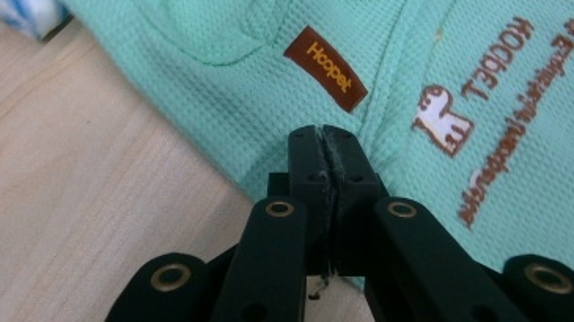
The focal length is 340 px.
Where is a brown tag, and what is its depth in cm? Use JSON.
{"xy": [310, 51], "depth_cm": 12.2}
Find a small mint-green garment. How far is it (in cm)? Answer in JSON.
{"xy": [474, 29], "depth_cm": 13.5}
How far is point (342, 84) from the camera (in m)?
0.119
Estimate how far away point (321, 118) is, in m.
0.098
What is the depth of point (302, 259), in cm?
5.7
